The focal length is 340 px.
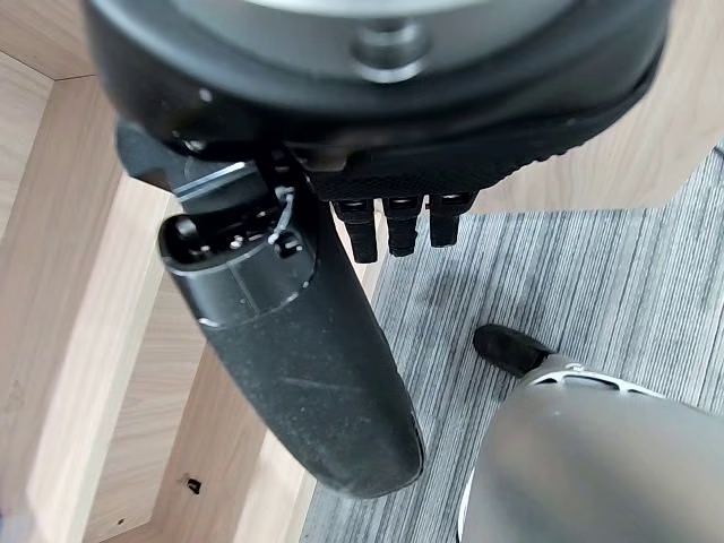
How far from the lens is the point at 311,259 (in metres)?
0.07

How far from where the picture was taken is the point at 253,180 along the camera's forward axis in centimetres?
5.9

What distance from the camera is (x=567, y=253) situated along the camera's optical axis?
567mm

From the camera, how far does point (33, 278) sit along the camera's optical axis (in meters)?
0.37

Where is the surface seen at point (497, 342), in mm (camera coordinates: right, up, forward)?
(224, -100, 560)

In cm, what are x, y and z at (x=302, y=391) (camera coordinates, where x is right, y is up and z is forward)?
(-1.3, -2.5, 7.7)

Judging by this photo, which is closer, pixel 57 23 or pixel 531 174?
pixel 57 23

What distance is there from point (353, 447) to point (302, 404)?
20 mm

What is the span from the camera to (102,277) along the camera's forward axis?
12.82 inches

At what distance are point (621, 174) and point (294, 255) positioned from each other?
1.573ft

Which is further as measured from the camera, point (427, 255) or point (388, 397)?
point (427, 255)

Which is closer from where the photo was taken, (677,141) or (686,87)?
(686,87)

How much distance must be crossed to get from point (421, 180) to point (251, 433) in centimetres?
67.1

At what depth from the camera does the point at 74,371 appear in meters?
0.32

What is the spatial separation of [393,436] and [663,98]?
337mm

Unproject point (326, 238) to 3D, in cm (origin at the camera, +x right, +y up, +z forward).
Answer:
(-0.7, 0.9, 7.1)

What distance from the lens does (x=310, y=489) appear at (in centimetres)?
63.5

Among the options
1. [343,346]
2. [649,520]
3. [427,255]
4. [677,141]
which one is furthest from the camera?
[427,255]

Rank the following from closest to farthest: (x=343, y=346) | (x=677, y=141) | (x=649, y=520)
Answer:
1. (x=343, y=346)
2. (x=649, y=520)
3. (x=677, y=141)

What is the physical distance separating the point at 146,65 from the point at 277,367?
2.18 inches

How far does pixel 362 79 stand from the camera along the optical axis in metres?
0.04

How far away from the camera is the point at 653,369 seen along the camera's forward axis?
51.3cm

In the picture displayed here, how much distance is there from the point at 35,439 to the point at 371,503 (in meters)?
0.50
